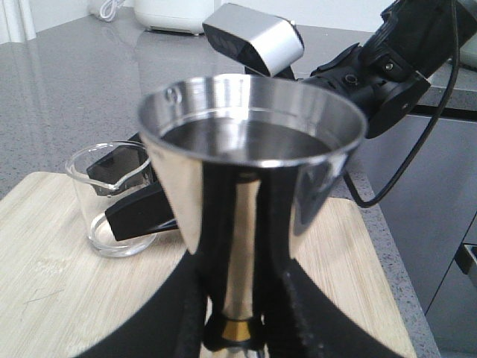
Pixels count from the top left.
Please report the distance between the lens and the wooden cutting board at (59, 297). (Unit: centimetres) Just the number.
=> 20.8
